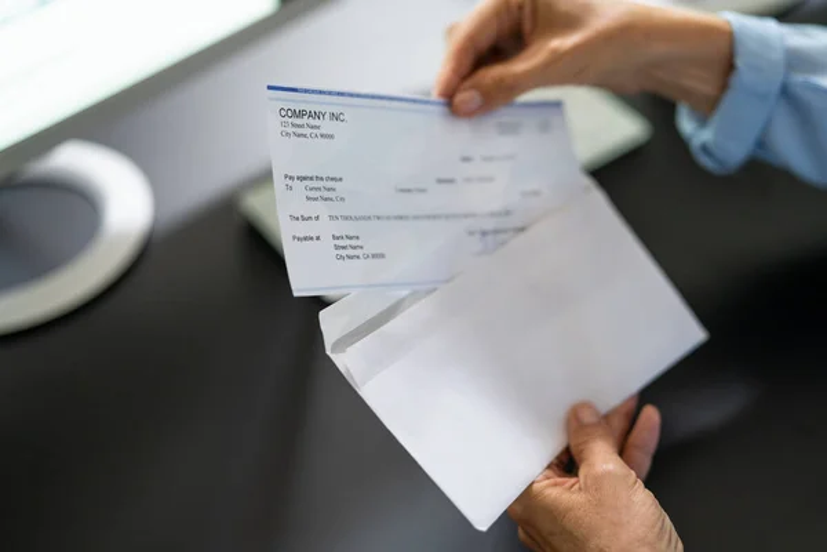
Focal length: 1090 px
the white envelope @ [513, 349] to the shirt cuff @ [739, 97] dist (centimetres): 22.0
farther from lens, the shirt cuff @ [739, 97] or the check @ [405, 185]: shirt cuff
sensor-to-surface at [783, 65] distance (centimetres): 65.2
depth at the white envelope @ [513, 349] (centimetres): 58.8
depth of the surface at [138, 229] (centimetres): 69.9
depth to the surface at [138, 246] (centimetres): 69.3
